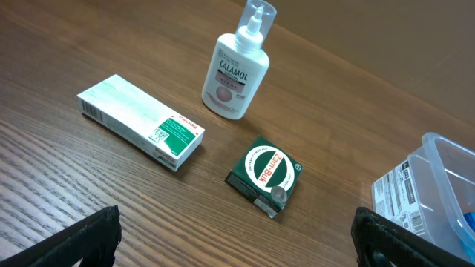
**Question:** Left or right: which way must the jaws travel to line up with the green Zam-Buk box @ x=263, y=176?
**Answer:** right

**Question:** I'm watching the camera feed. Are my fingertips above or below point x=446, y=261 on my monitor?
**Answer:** above

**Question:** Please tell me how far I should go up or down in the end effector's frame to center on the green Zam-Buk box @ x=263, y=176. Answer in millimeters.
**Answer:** 75 mm down

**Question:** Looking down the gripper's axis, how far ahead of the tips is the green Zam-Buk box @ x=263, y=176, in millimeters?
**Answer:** 130 mm

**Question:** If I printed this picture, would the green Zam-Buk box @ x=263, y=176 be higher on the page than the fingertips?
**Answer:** yes

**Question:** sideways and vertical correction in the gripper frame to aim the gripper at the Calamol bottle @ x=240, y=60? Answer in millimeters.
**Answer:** 2 mm right, 30 mm up

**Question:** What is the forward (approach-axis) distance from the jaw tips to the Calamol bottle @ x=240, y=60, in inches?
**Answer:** 7.4 in

